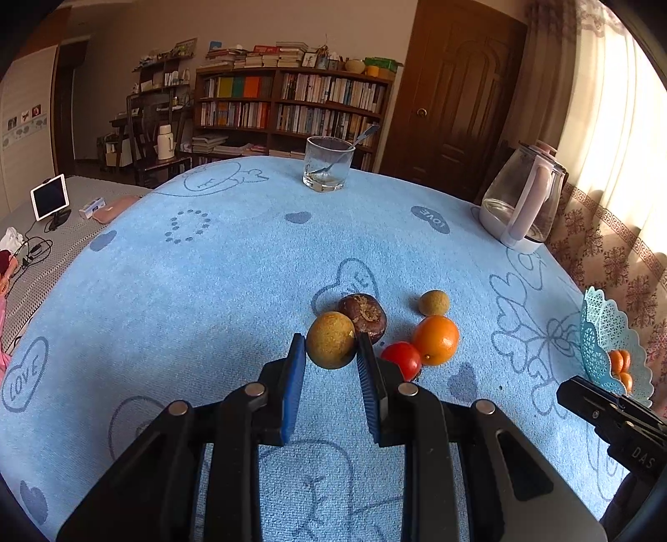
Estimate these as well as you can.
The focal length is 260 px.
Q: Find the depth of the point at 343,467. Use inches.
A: 4.6in, roughly.
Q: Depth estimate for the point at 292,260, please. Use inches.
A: About 9.5in.
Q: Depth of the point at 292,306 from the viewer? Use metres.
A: 0.201m or so.
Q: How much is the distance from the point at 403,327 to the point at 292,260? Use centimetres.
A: 11.8cm or so.
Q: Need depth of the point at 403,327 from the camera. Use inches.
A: I'd say 8.1in.
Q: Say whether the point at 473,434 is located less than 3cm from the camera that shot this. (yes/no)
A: No
